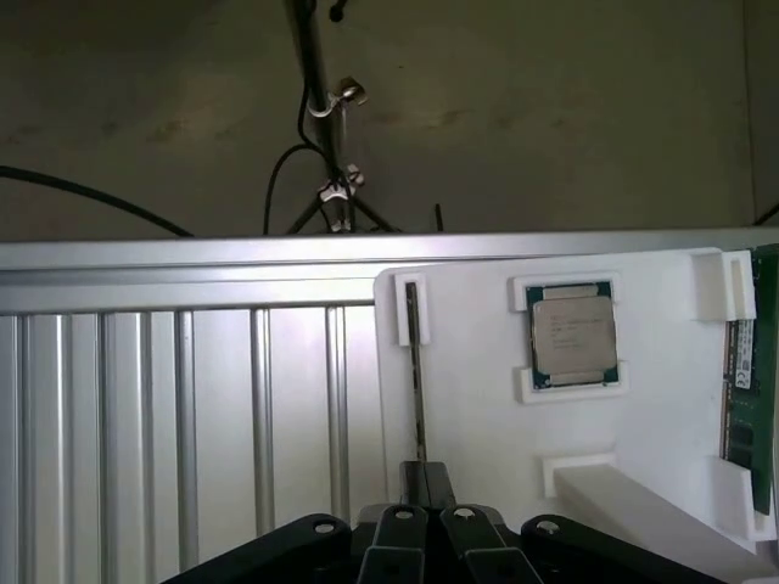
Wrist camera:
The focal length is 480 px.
Measured across, the processor chip comes to 42 mm.
The camera depth at the processor chip is 240 mm.
